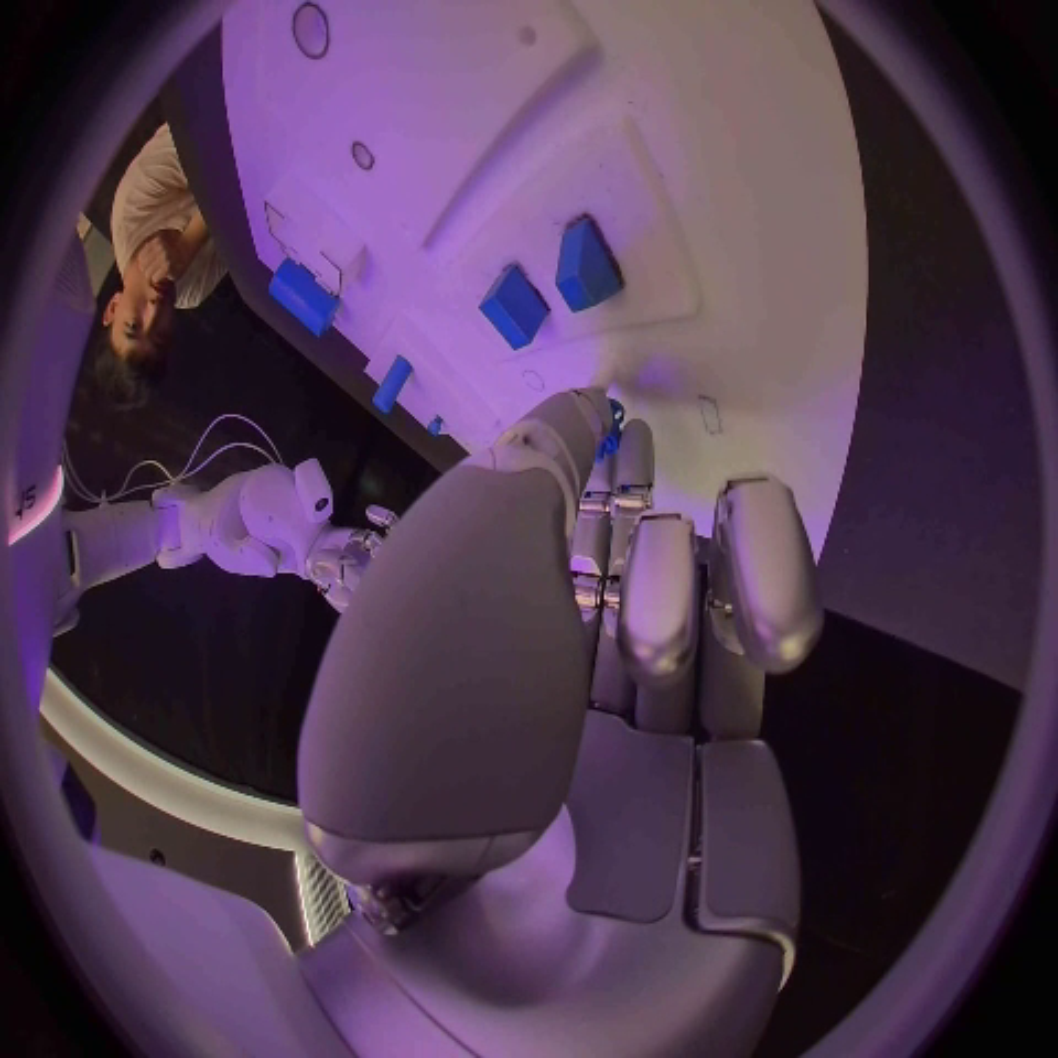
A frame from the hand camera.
how wide would u say the small blue block near (512,307) is
Reply in plain English.
A gripper closing on the small blue block near (512,307) needs an opening of about 22 mm.
